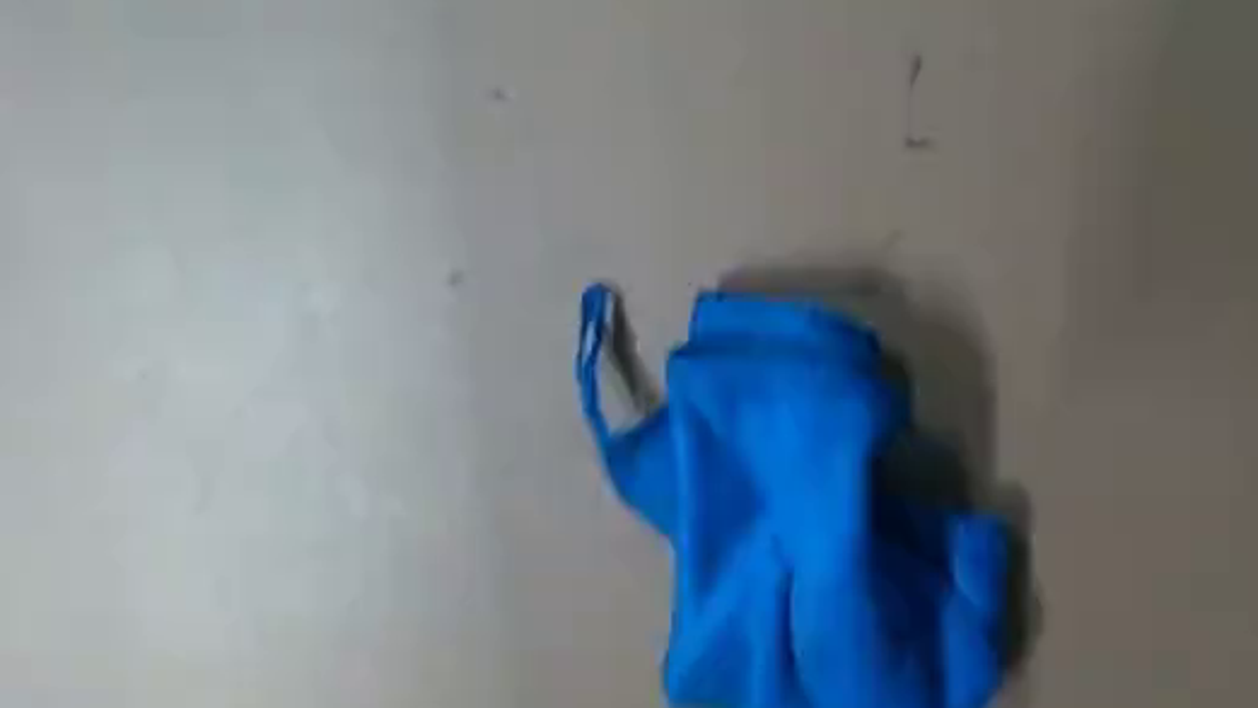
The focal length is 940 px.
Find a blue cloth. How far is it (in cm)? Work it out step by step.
Pixel: (839, 600)
Edges: (642, 513), (1008, 534)
Apparent size = sqrt((1008 - 642)^2 + (534 - 513)^2) = 367 px
True size ≈ 11.2 cm
Depth = focal length * true size / apparent size = 940 * 11.2 / 367 = 28.7 cm
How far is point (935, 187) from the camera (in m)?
0.26
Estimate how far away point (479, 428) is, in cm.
29.9
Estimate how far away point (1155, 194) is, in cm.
25.7
